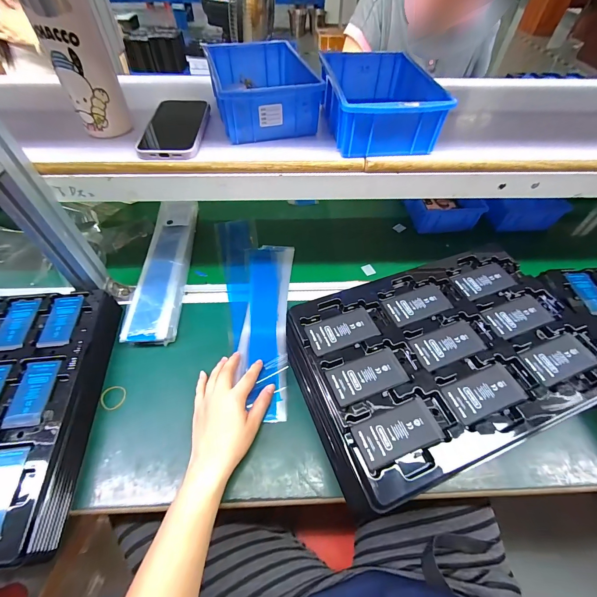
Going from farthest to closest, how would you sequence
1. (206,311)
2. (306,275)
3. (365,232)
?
1. (365,232)
2. (306,275)
3. (206,311)

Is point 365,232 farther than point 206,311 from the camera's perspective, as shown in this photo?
Yes

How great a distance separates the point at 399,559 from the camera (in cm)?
42.3

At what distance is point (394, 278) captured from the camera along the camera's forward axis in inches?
16.48

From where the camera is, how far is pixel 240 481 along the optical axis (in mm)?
380

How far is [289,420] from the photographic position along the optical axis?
42.9cm

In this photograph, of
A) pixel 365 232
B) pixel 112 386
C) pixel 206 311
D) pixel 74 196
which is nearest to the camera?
pixel 74 196

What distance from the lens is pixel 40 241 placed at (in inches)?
16.27

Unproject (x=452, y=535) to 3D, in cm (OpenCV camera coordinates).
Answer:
(19.5, 29.9, 39.0)

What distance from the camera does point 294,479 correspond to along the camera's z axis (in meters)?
0.39

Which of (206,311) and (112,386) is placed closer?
(112,386)

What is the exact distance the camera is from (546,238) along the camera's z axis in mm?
1047

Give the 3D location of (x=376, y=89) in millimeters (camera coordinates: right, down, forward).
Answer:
(125, -335, 496)

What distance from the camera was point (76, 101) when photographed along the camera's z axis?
0.38m

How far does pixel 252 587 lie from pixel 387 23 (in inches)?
48.07

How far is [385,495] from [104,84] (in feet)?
1.79

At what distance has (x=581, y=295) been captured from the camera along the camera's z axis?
500mm

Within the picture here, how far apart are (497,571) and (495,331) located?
0.31 m

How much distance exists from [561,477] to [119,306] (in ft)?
2.22

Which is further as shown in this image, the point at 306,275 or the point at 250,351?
the point at 306,275

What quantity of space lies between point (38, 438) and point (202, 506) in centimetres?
21.2

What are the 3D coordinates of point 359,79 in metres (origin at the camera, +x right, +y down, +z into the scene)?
(0.095, -0.339, 0.479)

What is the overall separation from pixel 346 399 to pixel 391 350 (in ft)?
0.27
